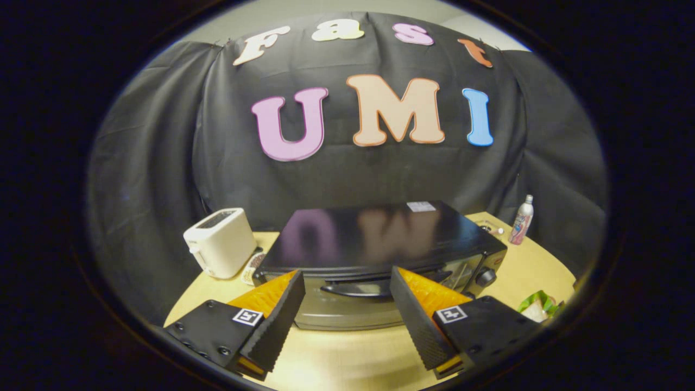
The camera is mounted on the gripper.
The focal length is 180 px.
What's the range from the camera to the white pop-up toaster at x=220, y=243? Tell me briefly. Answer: Around 13.6 inches.
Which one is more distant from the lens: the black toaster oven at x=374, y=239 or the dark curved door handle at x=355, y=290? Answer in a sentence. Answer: The farther one is the black toaster oven.
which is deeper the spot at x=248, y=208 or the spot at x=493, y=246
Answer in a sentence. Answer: The spot at x=248, y=208 is further.
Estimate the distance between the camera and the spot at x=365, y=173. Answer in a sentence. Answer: The camera is 25.2 inches from the spot at x=365, y=173.
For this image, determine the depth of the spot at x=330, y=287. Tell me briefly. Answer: Approximately 6.2 inches.
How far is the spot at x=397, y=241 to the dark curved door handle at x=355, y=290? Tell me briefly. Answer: Close to 3.7 inches.
